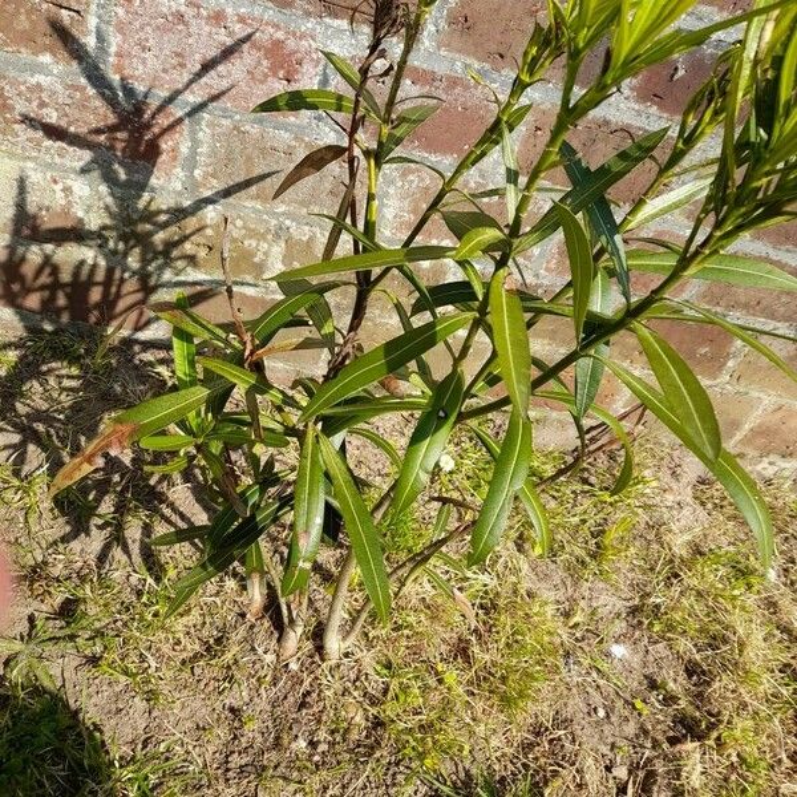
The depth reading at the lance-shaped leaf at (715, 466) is 745 millimetres.
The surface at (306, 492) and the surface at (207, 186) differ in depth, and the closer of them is the surface at (306, 492).
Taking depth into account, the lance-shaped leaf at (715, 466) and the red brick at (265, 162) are 581 millimetres apart.
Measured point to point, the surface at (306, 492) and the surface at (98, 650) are 346 millimetres apart.
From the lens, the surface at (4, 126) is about 1086 millimetres away.
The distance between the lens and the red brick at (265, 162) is 1106 millimetres.
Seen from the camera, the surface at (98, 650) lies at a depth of 1049 millimetres.
